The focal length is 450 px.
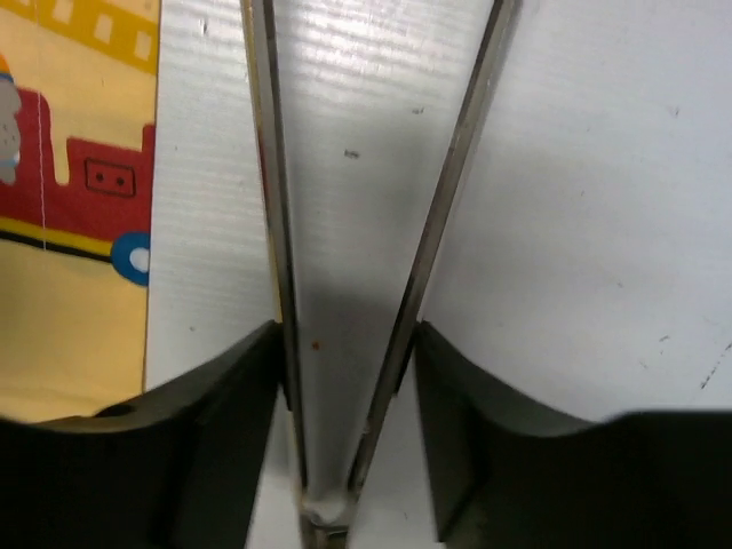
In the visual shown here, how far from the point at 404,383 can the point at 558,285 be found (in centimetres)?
6.1

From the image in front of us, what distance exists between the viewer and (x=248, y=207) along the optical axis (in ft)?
0.445

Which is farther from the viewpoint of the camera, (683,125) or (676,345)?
(676,345)

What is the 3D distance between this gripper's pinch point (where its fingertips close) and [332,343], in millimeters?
7

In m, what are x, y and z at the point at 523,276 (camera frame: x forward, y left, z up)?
(0.143, -0.050, 0.002)

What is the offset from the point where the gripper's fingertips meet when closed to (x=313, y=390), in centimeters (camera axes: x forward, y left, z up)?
(0.8, 1.2, -2.2)

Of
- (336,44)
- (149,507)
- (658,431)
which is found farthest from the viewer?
(336,44)

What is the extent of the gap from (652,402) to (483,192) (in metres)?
0.100

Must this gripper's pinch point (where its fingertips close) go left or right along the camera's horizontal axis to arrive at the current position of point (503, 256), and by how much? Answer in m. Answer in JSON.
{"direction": "right", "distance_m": 0.049}

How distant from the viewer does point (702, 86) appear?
0.407 feet

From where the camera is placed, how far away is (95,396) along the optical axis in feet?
0.519

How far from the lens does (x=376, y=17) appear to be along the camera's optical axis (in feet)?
0.389

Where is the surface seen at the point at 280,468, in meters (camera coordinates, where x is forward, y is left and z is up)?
(0.170, 0.033, -0.071)

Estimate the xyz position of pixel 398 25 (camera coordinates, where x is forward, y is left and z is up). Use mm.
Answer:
(119, -9, 68)

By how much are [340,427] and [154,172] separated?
0.105 m

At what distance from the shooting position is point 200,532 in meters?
0.079

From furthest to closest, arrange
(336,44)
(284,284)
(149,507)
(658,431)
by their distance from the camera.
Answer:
(284,284)
(336,44)
(149,507)
(658,431)

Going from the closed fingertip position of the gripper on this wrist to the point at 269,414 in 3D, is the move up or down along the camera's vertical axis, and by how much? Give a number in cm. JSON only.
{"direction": "down", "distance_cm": 2.1}

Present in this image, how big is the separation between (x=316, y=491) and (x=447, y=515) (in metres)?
0.099

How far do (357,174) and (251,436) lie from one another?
0.254 feet

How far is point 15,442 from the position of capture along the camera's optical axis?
0.040m

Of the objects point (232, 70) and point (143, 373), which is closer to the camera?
point (232, 70)

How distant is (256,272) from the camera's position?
0.143m

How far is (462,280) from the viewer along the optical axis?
14.3 cm

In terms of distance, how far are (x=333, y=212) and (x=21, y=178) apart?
0.307 feet

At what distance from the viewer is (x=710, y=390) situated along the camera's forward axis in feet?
0.514

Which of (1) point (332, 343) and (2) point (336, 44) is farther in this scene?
(1) point (332, 343)
